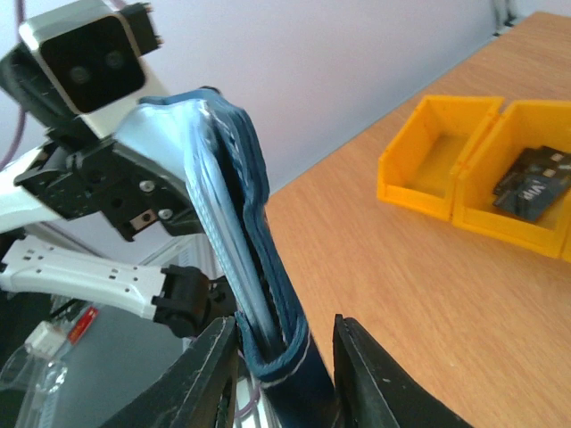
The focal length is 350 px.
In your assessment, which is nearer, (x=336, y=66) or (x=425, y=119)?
(x=425, y=119)

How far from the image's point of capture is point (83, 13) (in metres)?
0.16

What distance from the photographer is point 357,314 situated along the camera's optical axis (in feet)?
1.58

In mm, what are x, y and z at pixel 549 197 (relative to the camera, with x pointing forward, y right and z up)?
(425, 326, 17)

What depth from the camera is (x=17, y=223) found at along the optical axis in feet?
1.15

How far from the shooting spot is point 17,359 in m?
0.72

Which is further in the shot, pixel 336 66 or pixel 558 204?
pixel 336 66

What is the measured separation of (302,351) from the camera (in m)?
0.07

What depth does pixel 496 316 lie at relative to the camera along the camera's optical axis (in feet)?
1.28

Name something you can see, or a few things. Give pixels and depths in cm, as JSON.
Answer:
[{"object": "dark card", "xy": [535, 183], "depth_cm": 44.6}]

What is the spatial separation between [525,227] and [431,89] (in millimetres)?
391

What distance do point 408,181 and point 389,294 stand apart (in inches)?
7.64

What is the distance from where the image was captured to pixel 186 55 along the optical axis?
609 millimetres

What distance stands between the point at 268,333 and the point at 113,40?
15.7 centimetres

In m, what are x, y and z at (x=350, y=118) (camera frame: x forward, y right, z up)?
(0.761, 0.146, 0.203)

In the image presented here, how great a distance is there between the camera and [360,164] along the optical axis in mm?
660

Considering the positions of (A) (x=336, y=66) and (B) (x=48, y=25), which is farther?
(A) (x=336, y=66)

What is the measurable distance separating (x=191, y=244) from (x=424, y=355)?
0.55 metres
